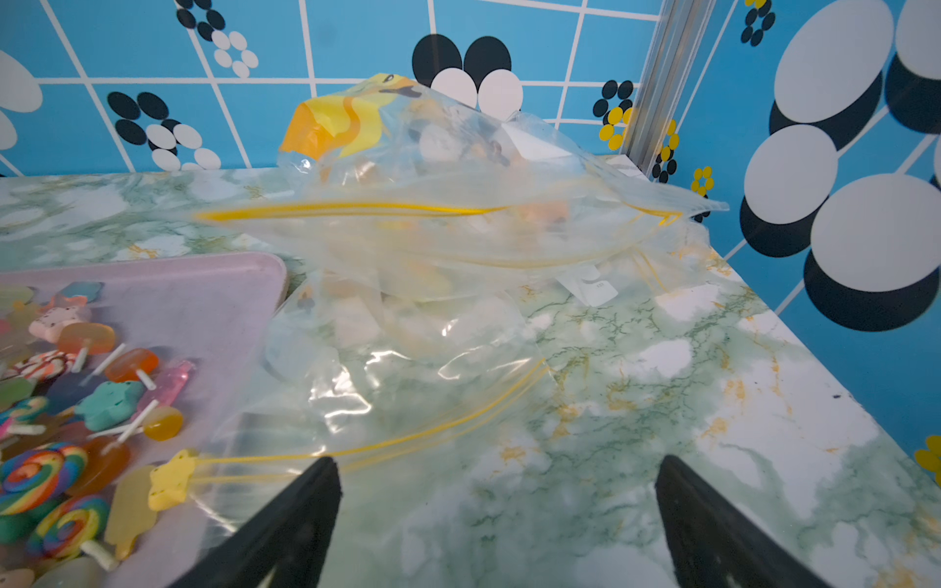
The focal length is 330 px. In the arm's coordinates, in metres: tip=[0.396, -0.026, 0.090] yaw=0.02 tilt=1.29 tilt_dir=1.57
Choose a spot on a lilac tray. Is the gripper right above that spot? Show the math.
Lilac tray: at (194, 307)
Going straight down, the gripper lands at: (479, 543)
Gap right in the picture ≈ -0.198 m
Gap up in the picture ≈ 0.118 m
Picture right, in the arm's axes = (cos(yaw), sin(yaw)) = (cos(0.02), sin(0.02)) = (1.000, 0.020)
Picture up, in the arm's axes = (-sin(yaw), cos(yaw)) = (-0.020, 1.000)
Move = gap right * picture right + gap up * picture up = -0.198 * (1.000, 0.020) + 0.118 * (-0.020, 1.000) = (-0.200, 0.114) m
Target = tip + move = (0.396, -0.026) + (-0.200, 0.114) = (0.196, 0.088) m
Distance to move = sqrt((-0.200)^2 + 0.114^2) = 0.230 m
Lined up (within 0.02 m)? 0.230 >= 0.02, so no
